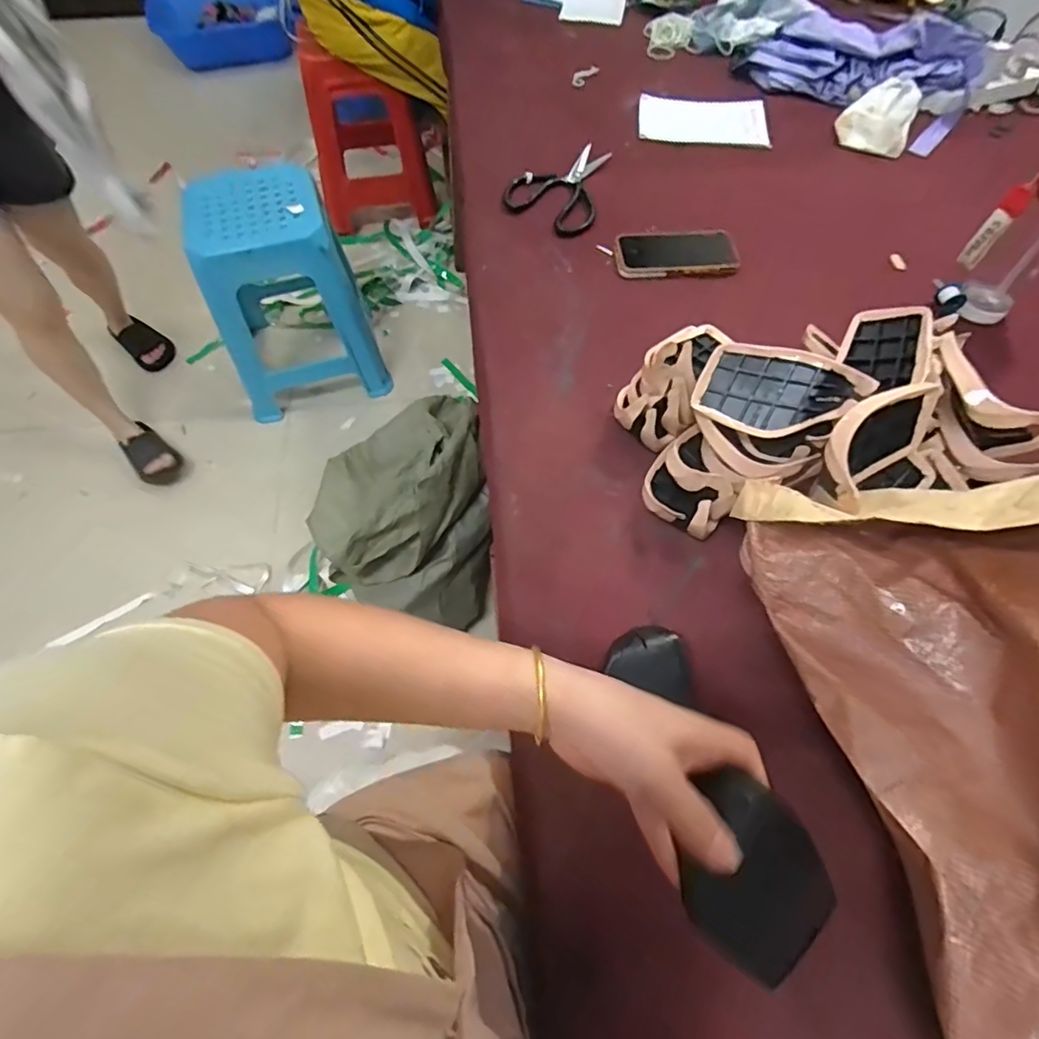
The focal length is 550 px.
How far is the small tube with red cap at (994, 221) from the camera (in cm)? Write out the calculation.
Endpoints: (1032, 181), (962, 267)
Actual span: about 13.4 cm
Span in the image = sqrt((1032 - 962)^2 + (267 - 181)^2) = 111 px
Depth = focal length * actual span / span in the image = 550 * 13.4 / 111 = 66.4 cm
